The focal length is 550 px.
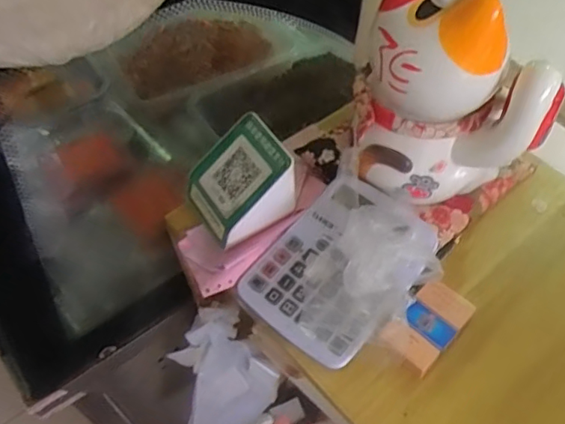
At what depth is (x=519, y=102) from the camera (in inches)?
19.15

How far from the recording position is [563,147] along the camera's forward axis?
1.77m

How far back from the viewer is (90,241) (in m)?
0.81

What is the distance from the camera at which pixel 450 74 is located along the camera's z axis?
479 millimetres

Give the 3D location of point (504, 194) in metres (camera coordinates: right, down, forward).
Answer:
(0.263, -0.021, 0.629)

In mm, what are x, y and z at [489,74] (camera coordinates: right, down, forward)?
(189, -124, 489)

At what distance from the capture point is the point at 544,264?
57.9 centimetres

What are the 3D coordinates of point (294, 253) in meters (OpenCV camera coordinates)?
(0.015, 0.044, 0.583)

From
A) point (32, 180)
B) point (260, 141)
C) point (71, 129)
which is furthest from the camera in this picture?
point (71, 129)

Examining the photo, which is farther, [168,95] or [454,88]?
[168,95]

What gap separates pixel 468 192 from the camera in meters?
0.61

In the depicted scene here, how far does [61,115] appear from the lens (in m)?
0.94

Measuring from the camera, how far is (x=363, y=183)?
593 millimetres

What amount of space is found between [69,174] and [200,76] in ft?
0.94

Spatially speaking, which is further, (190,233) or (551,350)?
(190,233)

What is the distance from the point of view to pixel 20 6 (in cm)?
33.8

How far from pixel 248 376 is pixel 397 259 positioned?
0.38 m

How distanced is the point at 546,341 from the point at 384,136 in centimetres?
26.5

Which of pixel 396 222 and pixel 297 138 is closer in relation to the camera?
pixel 396 222

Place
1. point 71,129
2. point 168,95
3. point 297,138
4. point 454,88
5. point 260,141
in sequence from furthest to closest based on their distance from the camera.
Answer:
point 168,95 > point 71,129 > point 297,138 > point 260,141 > point 454,88

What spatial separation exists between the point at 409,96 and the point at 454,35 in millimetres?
65

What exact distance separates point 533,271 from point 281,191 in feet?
0.94

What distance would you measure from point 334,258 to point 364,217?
2.41 inches
